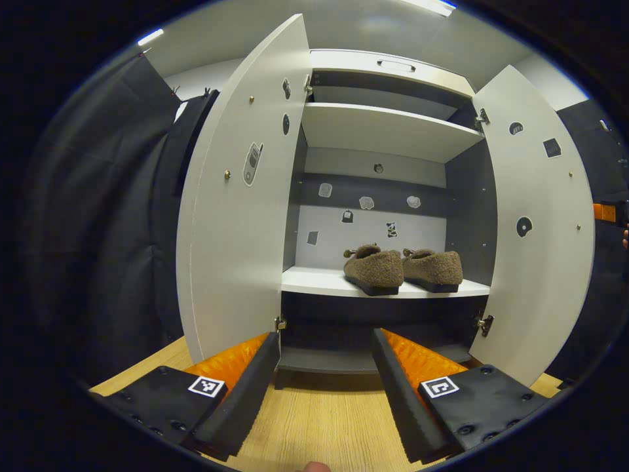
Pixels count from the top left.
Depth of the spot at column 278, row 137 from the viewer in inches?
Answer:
The camera is 12.0 inches from the spot at column 278, row 137.
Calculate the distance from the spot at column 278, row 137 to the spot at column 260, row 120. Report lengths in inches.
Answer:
My estimate is 3.3 inches.
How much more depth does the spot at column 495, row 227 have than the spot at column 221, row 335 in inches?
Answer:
Estimated 8.1 inches.
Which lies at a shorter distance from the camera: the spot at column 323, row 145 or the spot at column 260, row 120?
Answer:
The spot at column 260, row 120.
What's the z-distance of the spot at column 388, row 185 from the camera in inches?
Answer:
Depth: 26.5 inches.
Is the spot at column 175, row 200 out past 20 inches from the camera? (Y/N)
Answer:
Y
